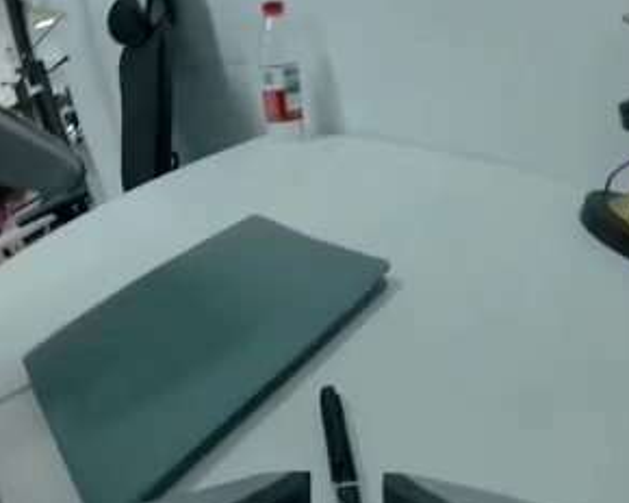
The black pen at (x=341, y=499) appears at a camera distance of 11.0 cm.
Of the surface at (x=296, y=217) and the surface at (x=55, y=356), the more distant from the viewpoint is the surface at (x=296, y=217).
Of the surface at (x=489, y=393) and the surface at (x=452, y=181), the camera is farther from the surface at (x=452, y=181).
The range from the camera to the surface at (x=265, y=501) is 7.7 cm.
The surface at (x=441, y=285) is at a depth of 22.8 cm.
The surface at (x=549, y=352) lies at roughly 16.6 cm from the camera.
